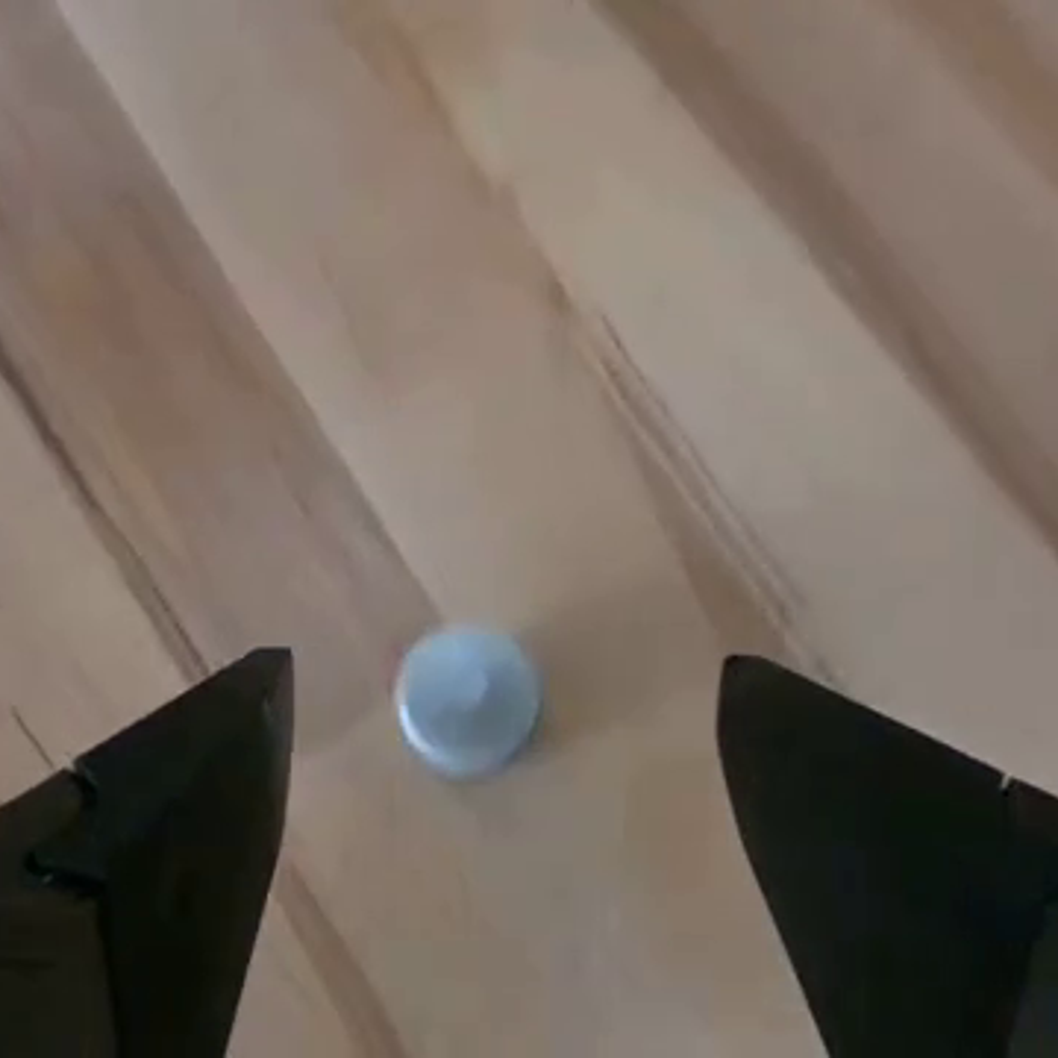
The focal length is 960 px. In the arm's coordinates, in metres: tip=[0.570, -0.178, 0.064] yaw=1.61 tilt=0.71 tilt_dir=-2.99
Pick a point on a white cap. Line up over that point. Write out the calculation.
White cap: at (468, 689)
Where the gripper would land: (527, 712)
Error right in the picture ≈ -0.007 m
Error up in the picture ≈ 0.002 m
Picture right, in the arm's axes = (cos(yaw), sin(yaw)) = (cos(1.61), sin(1.61)) = (-0.039, 0.999)
Picture up, in the arm's axes = (-sin(yaw), cos(yaw)) = (-0.999, -0.039)
Move = error right × picture right + error up × picture up = -0.007 × (-0.039, 0.999) + 0.002 × (-0.999, -0.039) = (-0.002, -0.007) m
New position = tip + move = (0.570, -0.178) + (-0.002, -0.007) = (0.568, -0.185) m
Length of the move = √((-0.002)² + (-0.007)²) = 0.007 m
Lined up before the move (within 0.02 m)? 0.007 < 0.02, so yes
